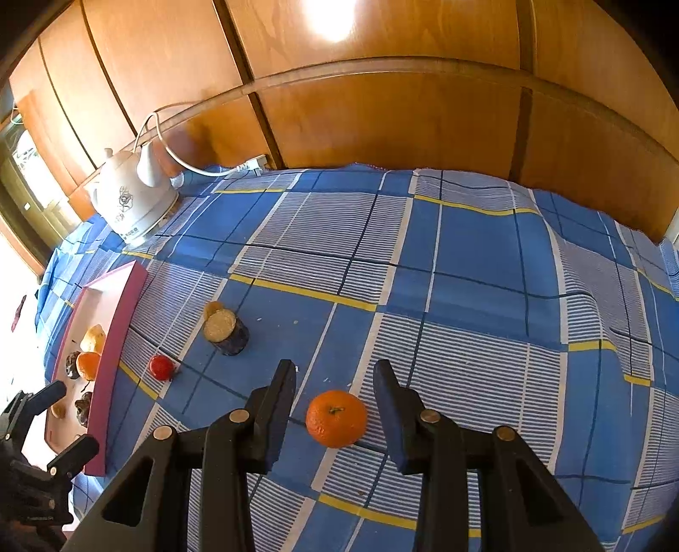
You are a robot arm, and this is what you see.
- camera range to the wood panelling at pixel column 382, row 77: 24 centimeters.
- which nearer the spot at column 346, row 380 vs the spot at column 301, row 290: The spot at column 346, row 380.
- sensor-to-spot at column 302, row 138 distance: 35 centimeters.
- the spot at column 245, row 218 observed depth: 33 centimeters.
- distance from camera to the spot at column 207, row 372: 21 centimeters.
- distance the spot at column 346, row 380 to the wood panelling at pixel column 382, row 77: 34 centimeters.
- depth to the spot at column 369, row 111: 28 centimeters.
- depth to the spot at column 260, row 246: 29 centimeters.
